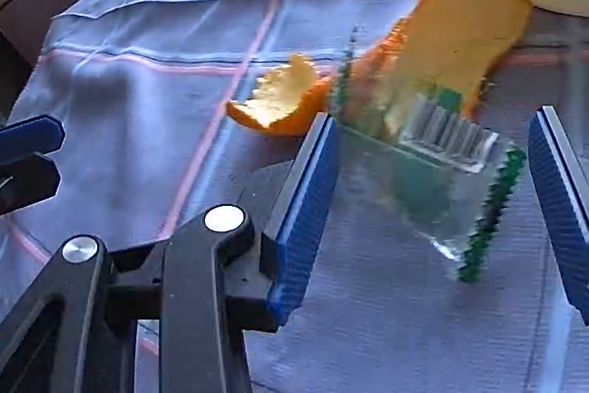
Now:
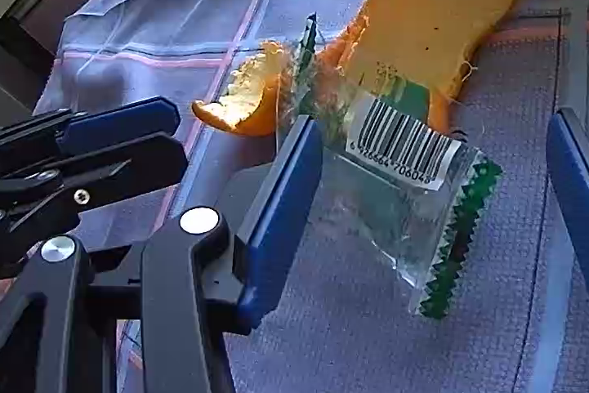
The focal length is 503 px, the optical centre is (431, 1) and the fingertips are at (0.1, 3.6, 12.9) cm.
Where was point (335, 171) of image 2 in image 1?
[384, 159]
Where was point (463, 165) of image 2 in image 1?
[498, 152]
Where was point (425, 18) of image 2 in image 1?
[450, 41]
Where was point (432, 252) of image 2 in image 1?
[469, 226]
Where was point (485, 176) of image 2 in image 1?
[515, 161]
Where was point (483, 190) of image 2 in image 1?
[514, 172]
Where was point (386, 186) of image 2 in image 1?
[432, 171]
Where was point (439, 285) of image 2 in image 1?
[473, 253]
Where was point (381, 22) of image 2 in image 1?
[414, 41]
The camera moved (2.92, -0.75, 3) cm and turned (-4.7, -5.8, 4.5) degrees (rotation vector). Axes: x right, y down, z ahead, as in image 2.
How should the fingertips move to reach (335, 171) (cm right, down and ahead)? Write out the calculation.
Same point in image 1: (384, 159)
Lens distortion: small
Corrected for the turn = (384, 159) rotated by (4.7, 5.8, -4.5) degrees = (446, 115)
Parallax in x = 446 − 335 = 111 px
Pixels from centre = 446 − 431 = 15 px
Depth = (focal length × move right − pixels from centre × move ahead) ÷ parallax = (503 × 2.92 − 15 × 3) ÷ 111 = (1468.76 − 45) ÷ 111 = 1423.76 ÷ 111 = 12.8 cm
Right of the camera ≈ -2.6 cm
Down from the camera ≈ 4.6 cm
Offset = (right, down, depth) − fingertips = (-2.6, 4.6, 12.8) − (0.1, 3.6, 12.9) = (-2.7, 1.0, -0.1) cm
If I closed now, would that point be between the fingertips? maybe
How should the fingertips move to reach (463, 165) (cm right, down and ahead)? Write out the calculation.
Same point in image 1: (498, 152)
Lens distortion: small
Corrected for the turn = (498, 152) rotated by (4.7, 5.8, -4.5) degrees = (559, 103)
Parallax in x = 559 − 463 = 96 px
Pixels from centre = 559 − 431 = 128 px
Depth = (focal length × move right − pixels from centre × move ahead) ÷ parallax = (503 × 2.92 − 128 × 3) ÷ 96 = (1468.76 − 384) ÷ 96 = 1084.76 ÷ 96 = 11.3 cm
Right of the camera ≈ 0.8 cm
Down from the camera ≈ 3.9 cm
Offset = (right, down, depth) − fingertips = (0.8, 3.9, 11.3) − (0.1, 3.6, 12.9) = (0.7, 0.3, -1.6) cm
If I closed now, would that point be between the fingertips? yes
